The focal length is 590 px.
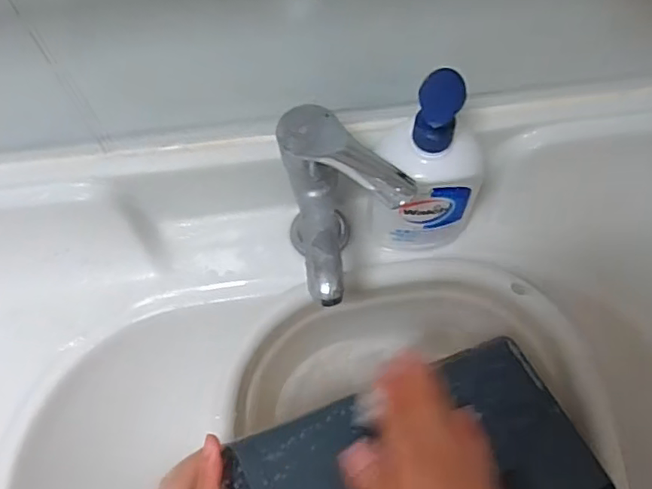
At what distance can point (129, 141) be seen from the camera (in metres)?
0.513

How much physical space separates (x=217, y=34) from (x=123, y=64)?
0.078 m

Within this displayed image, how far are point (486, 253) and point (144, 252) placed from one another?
32.8 cm

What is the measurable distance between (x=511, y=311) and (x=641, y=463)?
0.517 ft

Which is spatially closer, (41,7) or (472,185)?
(41,7)

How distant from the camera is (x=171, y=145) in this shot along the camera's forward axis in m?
0.525

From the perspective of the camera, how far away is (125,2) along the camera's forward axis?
426 millimetres

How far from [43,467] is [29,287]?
0.162 meters

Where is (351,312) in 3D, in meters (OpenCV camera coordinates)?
(0.024, 0.064, 0.553)

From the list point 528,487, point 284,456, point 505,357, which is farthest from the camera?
point 505,357

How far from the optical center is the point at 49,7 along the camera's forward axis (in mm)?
395

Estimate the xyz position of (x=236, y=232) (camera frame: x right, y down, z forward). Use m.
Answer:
(-0.087, -0.012, 0.570)

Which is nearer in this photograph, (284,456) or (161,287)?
(284,456)

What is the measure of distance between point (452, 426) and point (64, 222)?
40.0 cm

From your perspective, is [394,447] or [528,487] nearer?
[394,447]

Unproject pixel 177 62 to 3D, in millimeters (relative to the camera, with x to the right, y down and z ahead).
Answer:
(-120, -147, 473)

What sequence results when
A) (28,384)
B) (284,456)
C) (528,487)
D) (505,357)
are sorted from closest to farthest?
(284,456) → (528,487) → (505,357) → (28,384)

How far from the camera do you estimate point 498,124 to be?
532 millimetres

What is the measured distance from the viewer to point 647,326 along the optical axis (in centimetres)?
51.8

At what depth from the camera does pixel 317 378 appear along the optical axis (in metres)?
0.575

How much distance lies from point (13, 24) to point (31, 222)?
0.212 metres

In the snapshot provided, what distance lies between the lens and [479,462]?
0.346m

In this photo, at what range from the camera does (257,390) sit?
535 mm
